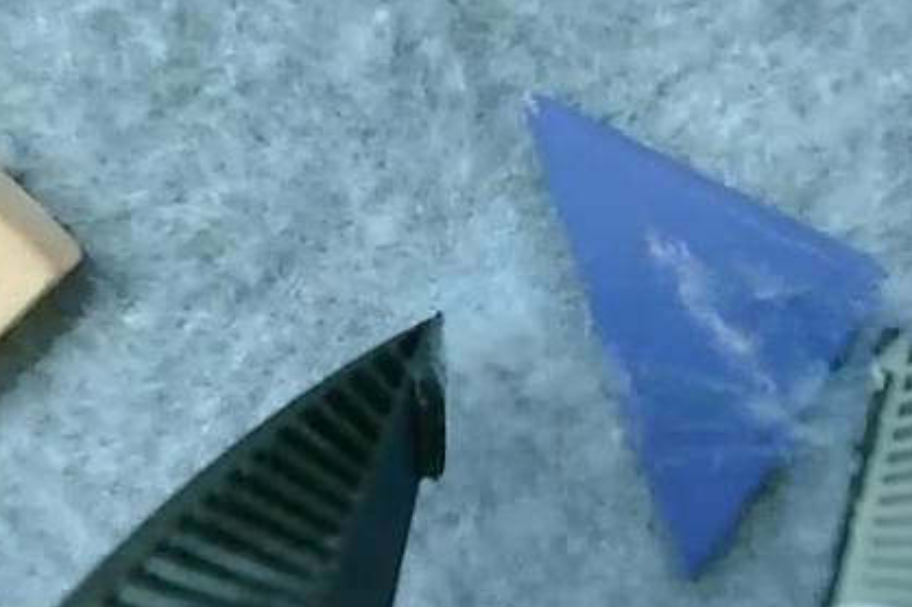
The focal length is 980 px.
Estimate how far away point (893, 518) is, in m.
0.089
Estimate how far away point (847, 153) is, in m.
0.124
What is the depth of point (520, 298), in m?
0.128
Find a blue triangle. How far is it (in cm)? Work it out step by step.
Position in the image: (708, 313)
Edge pixels: (602, 341), (863, 253)
Apparent size = √((863 - 602)² + (341 - 253)²) = 275 px
Physical size ≈ 3.5 cm
Depth = focal length × physical size / apparent size = 980 × 3.5 / 275 = 12.5 cm
